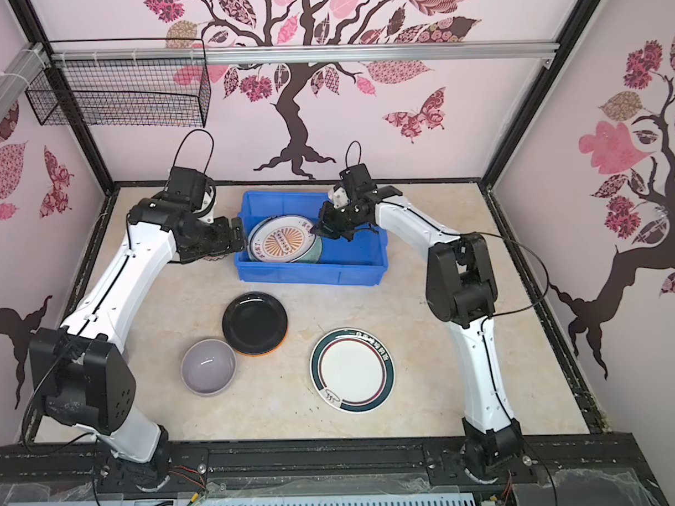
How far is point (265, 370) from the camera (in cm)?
88.2
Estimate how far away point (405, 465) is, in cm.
77.0
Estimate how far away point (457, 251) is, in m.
0.65
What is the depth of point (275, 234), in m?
1.07
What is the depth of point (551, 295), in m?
1.02
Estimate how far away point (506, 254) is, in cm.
107.1
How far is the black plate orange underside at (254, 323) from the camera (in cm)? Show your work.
Opposite edges: (230, 299), (279, 347)
Real size ~ 15.6 cm
Size in the image = sqrt((279 - 230)**2 + (347 - 299)**2) = 69 px
Focal length ~ 400 px
Depth = focal length * real size / size in the image = 400 * 15.6 / 69 = 90.4 cm
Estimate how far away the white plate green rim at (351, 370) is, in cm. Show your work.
Opposite edges: (320, 401), (382, 339)
Real size ~ 19.1 cm
Size in the image = sqrt((382 - 320)**2 + (401 - 339)**2) = 88 px
Depth = focal length * real size / size in the image = 400 * 19.1 / 88 = 86.8 cm
